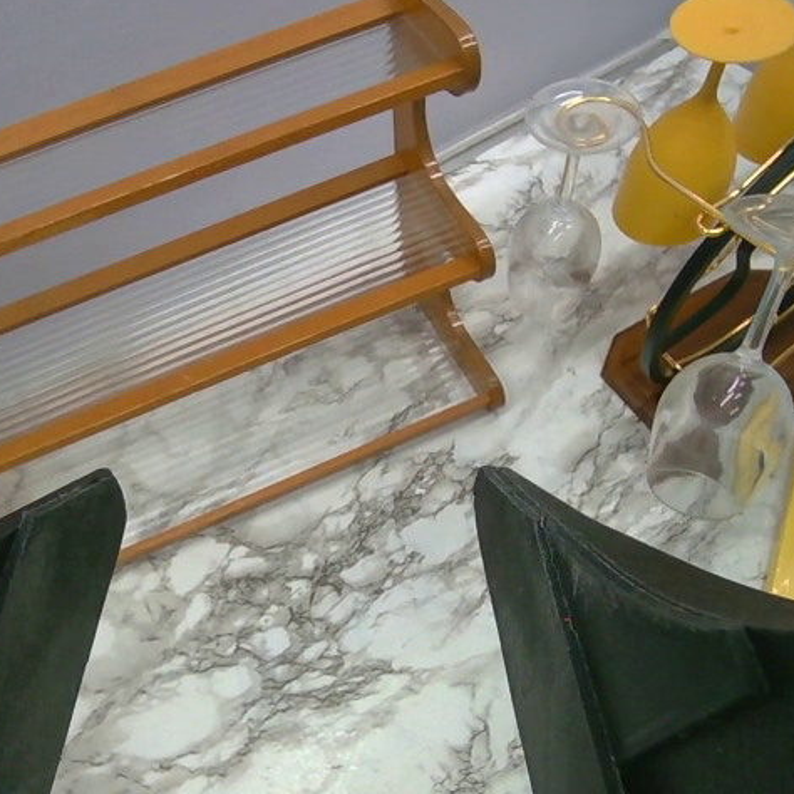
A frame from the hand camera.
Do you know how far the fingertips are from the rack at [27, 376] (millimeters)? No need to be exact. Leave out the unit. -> 419
